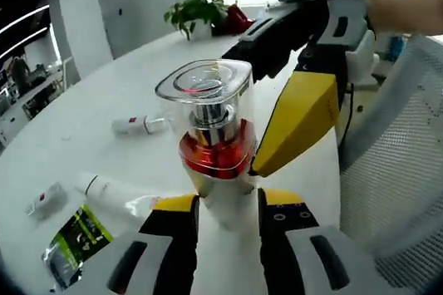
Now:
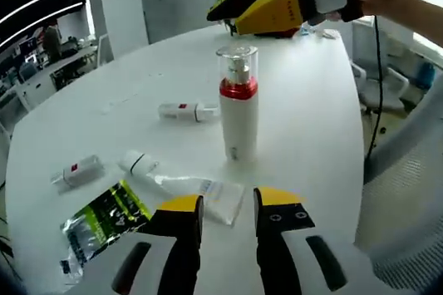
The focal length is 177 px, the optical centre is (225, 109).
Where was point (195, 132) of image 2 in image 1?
[147, 145]
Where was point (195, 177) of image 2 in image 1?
[146, 194]
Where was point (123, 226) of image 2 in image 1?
[89, 251]
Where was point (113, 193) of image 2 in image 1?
[77, 218]
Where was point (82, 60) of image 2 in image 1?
[52, 86]
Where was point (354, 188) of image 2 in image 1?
[329, 181]
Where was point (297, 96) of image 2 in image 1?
[254, 90]
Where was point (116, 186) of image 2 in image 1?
[79, 211]
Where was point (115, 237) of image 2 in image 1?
[84, 262]
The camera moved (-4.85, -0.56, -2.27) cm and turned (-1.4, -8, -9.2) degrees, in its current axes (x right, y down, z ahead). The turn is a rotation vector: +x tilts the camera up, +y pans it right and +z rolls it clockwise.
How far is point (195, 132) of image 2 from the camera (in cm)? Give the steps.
In image 1: (147, 145)
Lens distortion: too large to triangulate
Estimated depth ~ 32.2 cm
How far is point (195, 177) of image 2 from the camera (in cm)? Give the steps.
In image 1: (146, 194)
Lens distortion: too large to triangulate
Estimated depth ~ 23.4 cm
